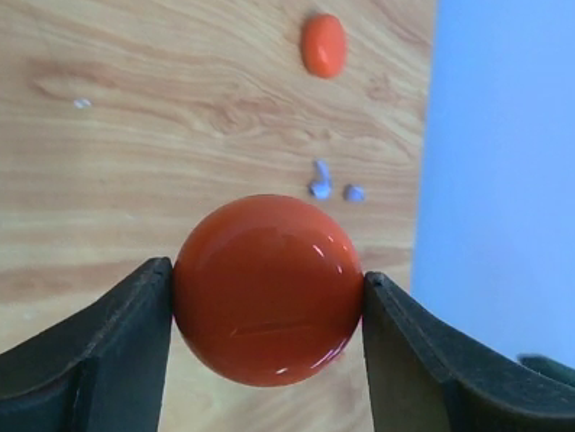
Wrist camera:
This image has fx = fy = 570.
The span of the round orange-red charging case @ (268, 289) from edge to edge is 5 cm.
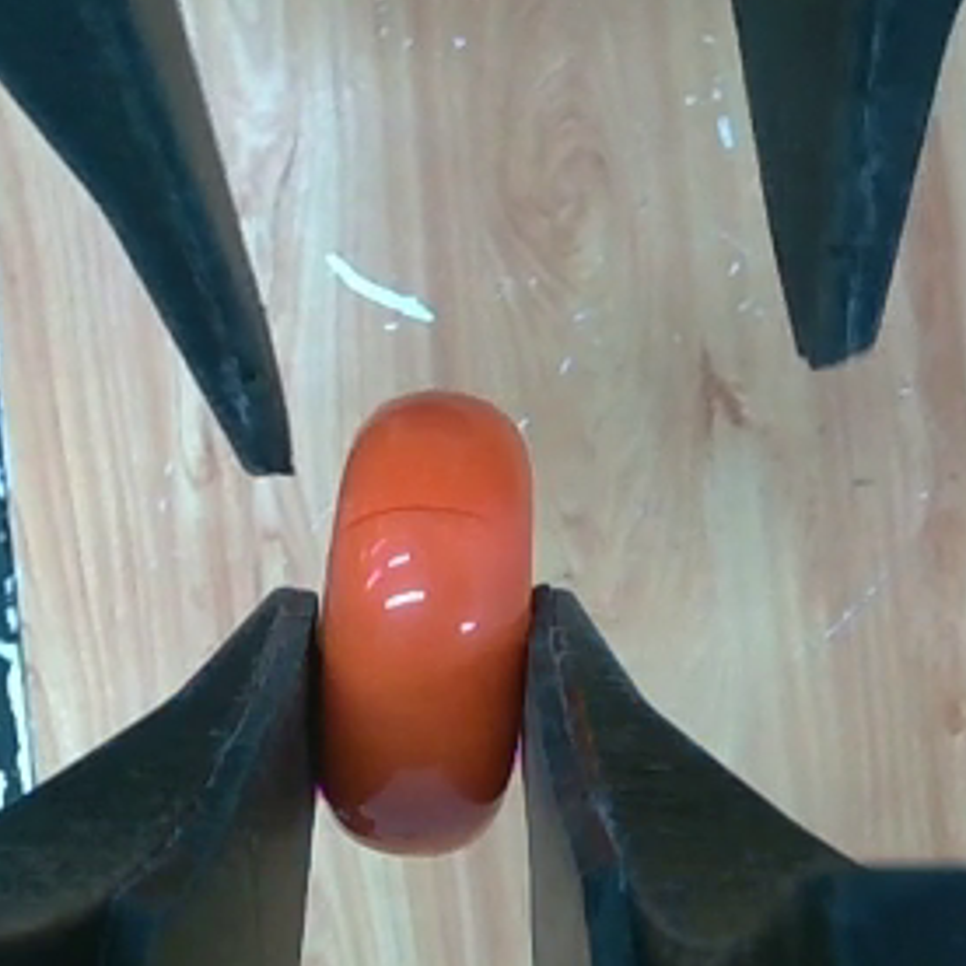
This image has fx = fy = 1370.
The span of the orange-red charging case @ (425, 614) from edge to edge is 2 cm.
